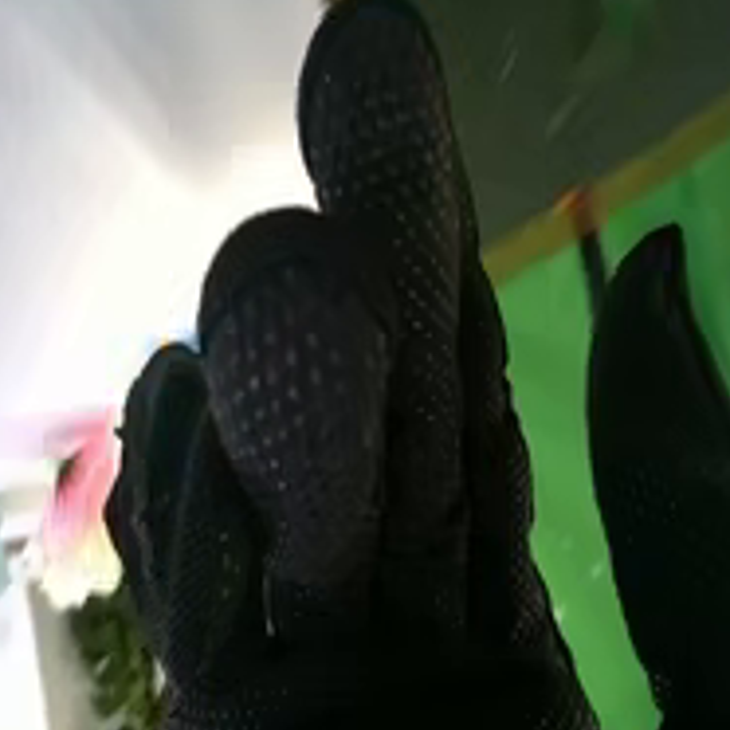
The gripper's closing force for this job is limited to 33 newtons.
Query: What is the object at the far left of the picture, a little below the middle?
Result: A pink and pale yellow flower.
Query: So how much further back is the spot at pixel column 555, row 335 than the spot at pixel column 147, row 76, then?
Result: Approximately 1107 mm.
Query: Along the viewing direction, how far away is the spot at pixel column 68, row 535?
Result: Approximately 218 mm.
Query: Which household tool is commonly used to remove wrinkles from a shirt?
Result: A clothes iron.
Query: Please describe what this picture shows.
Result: The picture shows dark, dotted, finger-like shapes in the foreground, with a pink flower and green leaves at the left, a bright pale area behind them and a green surface at the right.
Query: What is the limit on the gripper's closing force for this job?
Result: The closing force is limited to 33 newtons.
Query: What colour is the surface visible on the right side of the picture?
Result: The surface on the right side is mostly bright green.
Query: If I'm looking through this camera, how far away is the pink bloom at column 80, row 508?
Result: Approximately 219 mm.
